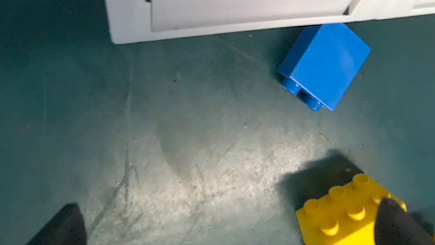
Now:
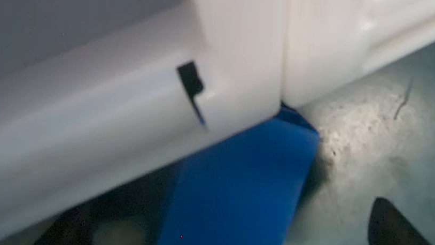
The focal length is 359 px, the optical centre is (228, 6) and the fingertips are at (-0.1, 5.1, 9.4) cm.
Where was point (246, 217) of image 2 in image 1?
[332, 72]
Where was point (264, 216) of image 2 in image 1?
[339, 75]
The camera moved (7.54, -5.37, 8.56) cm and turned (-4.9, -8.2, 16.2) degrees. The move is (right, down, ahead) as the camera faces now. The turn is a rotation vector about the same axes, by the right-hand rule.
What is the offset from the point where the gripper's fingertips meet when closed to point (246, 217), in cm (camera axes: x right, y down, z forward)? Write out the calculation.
Match in image 1: (332, 72)
Lens distortion: small
Corrected for the turn = (332, 72) rotated by (4.9, 8.2, -16.2) degrees = (400, 3)
Shift in y = 3 - 217 = -214 px
Pixels from centre = 3 - 6 = -3 px
Depth = (focal length * move down - pixels from centre * move ahead) / shift = (359 * (-5.37) - (-3) * 8.56) / (-214) = (-1927.83 - (-25.68)) / (-214) = -1902.15 / (-214) = 8.9 cm
Right of the camera ≈ 0.5 cm
Down from the camera ≈ 4.8 cm
From the fingertips = (right, down, depth) - fingertips = (0.5, 4.8, 8.9) - (-0.1, 5.1, 9.4) = (0.6, -0.3, -0.5) cm
Between the fingers? yes
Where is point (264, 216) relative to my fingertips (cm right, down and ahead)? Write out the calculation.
Match in image 1: (339, 75)
Lens distortion: small
Corrected for the turn = (339, 75) rotated by (4.9, 8.2, -16.2) degrees = (408, 4)
Shift in y = 4 - 216 = -212 px
Pixels from centre = 4 - 6 = -2 px
Depth = (focal length * move down - pixels from centre * move ahead) / shift = (359 * (-5.37) - (-2) * 8.56) / (-212) = (-1927.83 - (-17.12)) / (-212) = -1910.71 / (-212) = 9.0 cm
Right of the camera ≈ 0.9 cm
Down from the camera ≈ 4.9 cm
From the fingertips = (right, down, depth) - fingertips = (0.9, 4.9, 9.0) - (-0.1, 5.1, 9.4) = (1.0, -0.2, -0.4) cm
Between the fingers? yes
